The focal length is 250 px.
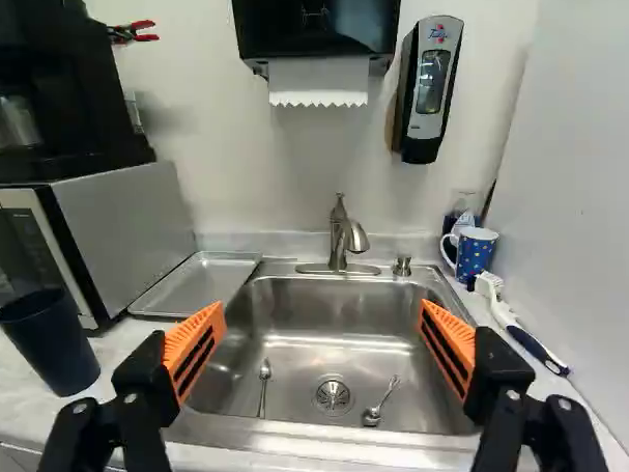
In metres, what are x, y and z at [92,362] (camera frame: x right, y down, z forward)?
(-0.390, 0.223, 0.422)

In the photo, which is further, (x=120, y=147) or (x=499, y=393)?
(x=120, y=147)

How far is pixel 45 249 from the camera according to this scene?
0.439 meters

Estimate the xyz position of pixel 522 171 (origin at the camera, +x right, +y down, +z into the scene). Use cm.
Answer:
(47.5, -14.6, 56.0)

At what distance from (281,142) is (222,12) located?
32.8 cm

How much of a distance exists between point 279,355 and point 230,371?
0.491 ft

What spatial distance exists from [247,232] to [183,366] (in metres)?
0.738

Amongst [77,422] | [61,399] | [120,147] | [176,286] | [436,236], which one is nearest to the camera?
[77,422]

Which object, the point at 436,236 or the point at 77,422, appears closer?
the point at 77,422

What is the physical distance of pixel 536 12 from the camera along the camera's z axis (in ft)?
1.838

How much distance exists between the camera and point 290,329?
768 mm

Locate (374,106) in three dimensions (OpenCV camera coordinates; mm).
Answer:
(163, -349, 688)

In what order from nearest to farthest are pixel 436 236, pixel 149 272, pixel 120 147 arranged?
pixel 120 147, pixel 149 272, pixel 436 236

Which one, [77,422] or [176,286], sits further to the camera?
[176,286]

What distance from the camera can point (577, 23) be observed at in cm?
42.3

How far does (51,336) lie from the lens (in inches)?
14.03

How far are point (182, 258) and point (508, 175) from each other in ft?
3.074

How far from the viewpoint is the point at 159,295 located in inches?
25.75

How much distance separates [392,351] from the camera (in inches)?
27.86

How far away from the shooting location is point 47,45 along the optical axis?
43.7cm

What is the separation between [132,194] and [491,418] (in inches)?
28.45

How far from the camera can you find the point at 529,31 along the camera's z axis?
0.577 metres

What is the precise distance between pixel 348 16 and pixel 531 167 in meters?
0.482
